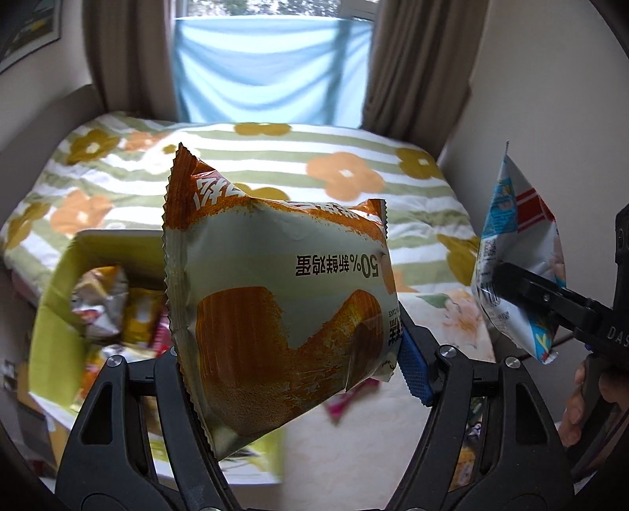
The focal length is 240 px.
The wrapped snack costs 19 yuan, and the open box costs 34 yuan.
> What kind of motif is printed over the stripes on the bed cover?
Flowers
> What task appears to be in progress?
Picking up packaged snacks with grippers
> Farther one, the surface at column 470, row 326 or the surface at column 214, row 53?
the surface at column 214, row 53
> does the blue cloth seen at column 267, row 67 sit closer to the lens than the surface at column 415, row 331 does
no
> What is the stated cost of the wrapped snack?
The wrapped snack costs 19 yuan.
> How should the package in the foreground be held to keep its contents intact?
It should be gripped gently so that the contents are not crushed.
